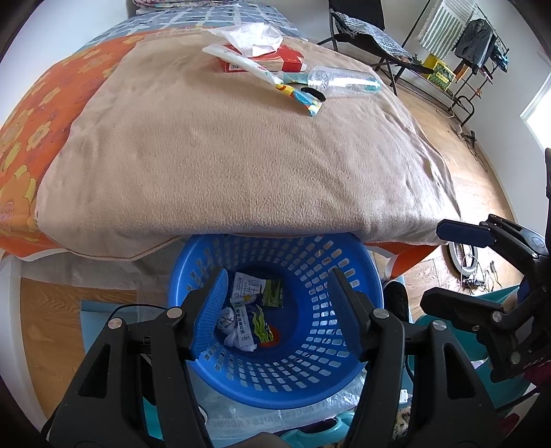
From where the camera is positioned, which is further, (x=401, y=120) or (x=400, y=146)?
(x=401, y=120)

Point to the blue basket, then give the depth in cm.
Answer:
[298,330], 39.0 cm

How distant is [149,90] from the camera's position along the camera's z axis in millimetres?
217

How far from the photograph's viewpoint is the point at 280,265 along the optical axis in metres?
0.428

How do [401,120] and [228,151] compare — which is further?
[401,120]

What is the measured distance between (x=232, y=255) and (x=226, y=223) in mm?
188

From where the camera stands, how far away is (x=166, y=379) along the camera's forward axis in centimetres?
4.2

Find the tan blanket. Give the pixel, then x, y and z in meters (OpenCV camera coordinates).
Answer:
(213,165), at (-0.060, -0.049, 0.192)

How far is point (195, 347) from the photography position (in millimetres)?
64

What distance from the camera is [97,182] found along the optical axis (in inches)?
6.02

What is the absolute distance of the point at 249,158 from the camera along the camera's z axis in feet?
0.676

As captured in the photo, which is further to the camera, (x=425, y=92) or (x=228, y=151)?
(x=425, y=92)

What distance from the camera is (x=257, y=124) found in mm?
228

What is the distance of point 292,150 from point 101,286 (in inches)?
20.47

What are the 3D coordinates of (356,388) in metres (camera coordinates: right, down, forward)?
(0.207, 0.437, 0.381)

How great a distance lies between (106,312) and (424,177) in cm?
71.9

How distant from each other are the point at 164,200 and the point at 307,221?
0.432 feet

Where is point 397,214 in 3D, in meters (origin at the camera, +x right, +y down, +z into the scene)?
(0.152, -0.004, 0.235)

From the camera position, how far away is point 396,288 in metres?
0.485
